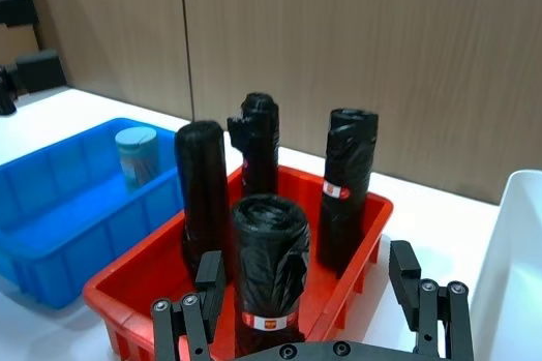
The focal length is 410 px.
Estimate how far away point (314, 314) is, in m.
0.370
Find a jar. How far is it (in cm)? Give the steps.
Location: (136, 153)
Opposite edges: (120, 161), (158, 153)
Apparent size = sqrt((158 - 120)**2 + (161 - 153)**2) = 39 px
True size ~ 4.6 cm
Distance from the camera = focal length * true size / apparent size = 410 * 4.6 / 39 = 48.4 cm
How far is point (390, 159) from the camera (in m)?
0.591
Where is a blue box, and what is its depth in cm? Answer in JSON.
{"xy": [52, 204], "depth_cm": 49.9}
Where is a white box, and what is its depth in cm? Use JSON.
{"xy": [527, 235], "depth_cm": 41.4}
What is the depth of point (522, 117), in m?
0.485
